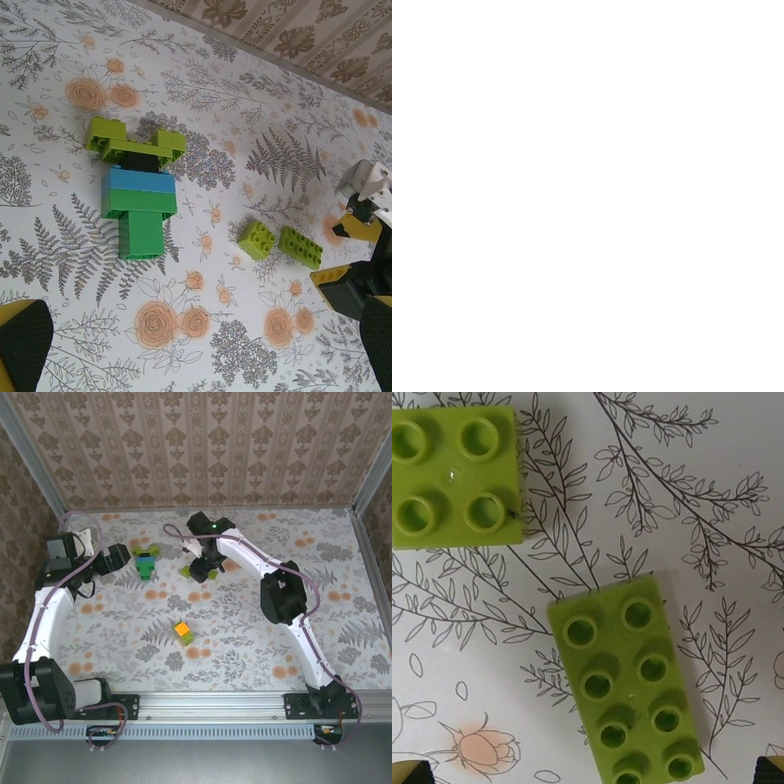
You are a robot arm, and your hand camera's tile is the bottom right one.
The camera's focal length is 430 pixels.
What left/right and up/down correction puts the long brick at (626,685) dead ahead of the jaws (mm)? Count right and up as positive. -> (+9, +3)
After a 60 mm push forward along its pointing axis, is the end effector still shy of the long brick at (626,685)? Answer yes or no. -> No.
Horizontal alignment with the square brick at (449,477) requires moving which way, left or right? -> left
The square brick at (449,477): how far in front of the fingers, along the direction the hand points (mm)? -> 33
In the wrist-mounted camera's frame, is an up or a down shift needed to point at the square brick at (449,477)? -> up
